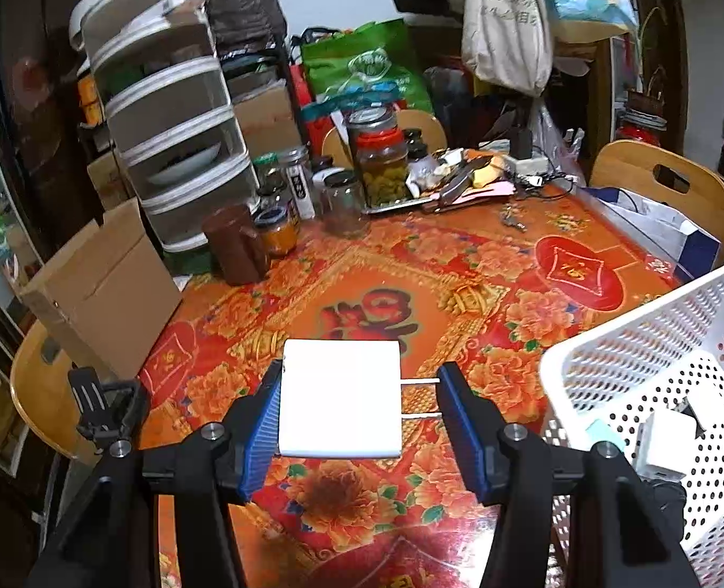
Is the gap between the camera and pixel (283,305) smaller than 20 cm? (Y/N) N
